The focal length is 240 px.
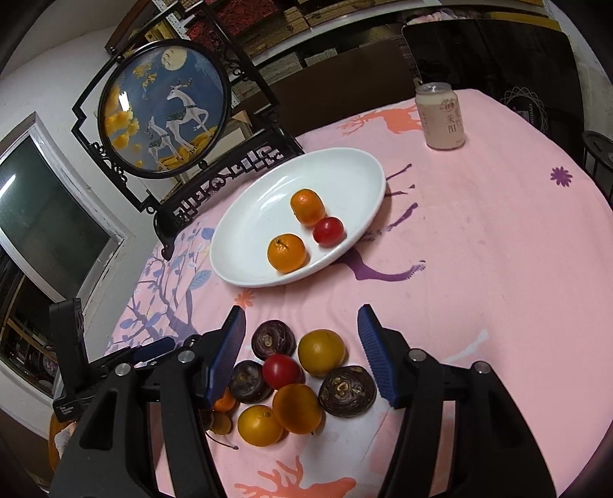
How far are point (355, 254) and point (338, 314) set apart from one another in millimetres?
67

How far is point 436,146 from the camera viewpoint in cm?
27.6

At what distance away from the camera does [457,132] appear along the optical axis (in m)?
0.245

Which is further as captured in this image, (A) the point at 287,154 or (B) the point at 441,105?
(A) the point at 287,154

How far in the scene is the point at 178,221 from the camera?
1.711 ft

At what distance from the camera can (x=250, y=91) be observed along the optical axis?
3.308ft

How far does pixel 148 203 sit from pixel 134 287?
3.014ft

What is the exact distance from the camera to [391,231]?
0.761 ft

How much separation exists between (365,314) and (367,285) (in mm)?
107

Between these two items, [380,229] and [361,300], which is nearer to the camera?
[361,300]

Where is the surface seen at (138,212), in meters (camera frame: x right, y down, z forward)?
(-1.001, -0.227, 1.167)

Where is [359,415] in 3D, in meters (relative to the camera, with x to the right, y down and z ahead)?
(0.041, 0.120, 0.136)

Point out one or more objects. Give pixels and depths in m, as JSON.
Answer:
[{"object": "pale drink can", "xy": [441, 117], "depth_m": 0.235}, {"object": "red tomato", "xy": [281, 371], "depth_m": 0.166}, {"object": "round deer painting", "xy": [165, 111], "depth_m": 0.354}, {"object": "white plate", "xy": [345, 169], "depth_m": 0.330}]

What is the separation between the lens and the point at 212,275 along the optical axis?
336mm

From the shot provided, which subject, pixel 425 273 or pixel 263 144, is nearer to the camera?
pixel 425 273

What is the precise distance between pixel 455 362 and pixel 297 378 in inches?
4.72

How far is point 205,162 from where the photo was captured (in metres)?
0.445

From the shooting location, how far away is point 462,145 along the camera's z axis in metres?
0.259
